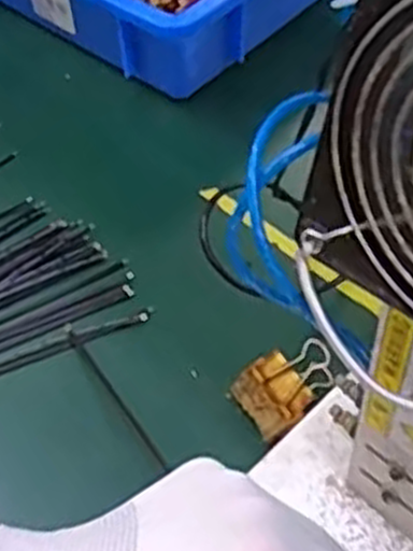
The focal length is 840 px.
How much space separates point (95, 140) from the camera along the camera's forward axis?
580 millimetres

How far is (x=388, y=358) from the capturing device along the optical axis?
1.008ft

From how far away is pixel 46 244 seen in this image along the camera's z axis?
50.7 cm

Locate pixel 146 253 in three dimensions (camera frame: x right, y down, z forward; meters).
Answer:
(-0.036, -0.014, 0.505)

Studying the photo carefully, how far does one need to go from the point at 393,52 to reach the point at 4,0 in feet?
1.66

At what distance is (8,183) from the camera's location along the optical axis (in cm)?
54.5

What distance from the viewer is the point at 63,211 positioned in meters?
0.53

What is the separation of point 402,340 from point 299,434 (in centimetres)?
12.6

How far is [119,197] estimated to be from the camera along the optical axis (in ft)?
1.75

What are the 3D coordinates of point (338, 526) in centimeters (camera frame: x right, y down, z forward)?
(5.5, 10.7, 38.3)

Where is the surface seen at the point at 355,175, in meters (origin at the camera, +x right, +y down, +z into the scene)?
(0.046, -0.031, 0.266)

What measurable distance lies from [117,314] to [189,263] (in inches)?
2.04

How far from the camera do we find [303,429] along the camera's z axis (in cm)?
41.2

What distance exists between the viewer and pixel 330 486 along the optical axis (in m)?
0.39

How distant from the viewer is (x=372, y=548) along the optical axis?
379 millimetres

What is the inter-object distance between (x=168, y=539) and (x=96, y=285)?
0.23 metres
